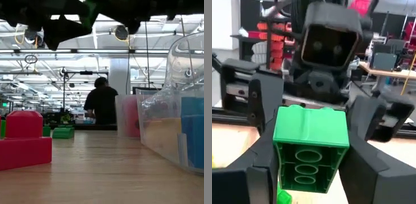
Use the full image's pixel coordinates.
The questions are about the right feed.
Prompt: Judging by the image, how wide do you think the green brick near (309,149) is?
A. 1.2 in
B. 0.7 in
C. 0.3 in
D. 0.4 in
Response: A. 1.2 in

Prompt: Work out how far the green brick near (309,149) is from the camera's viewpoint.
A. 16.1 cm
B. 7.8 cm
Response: B. 7.8 cm

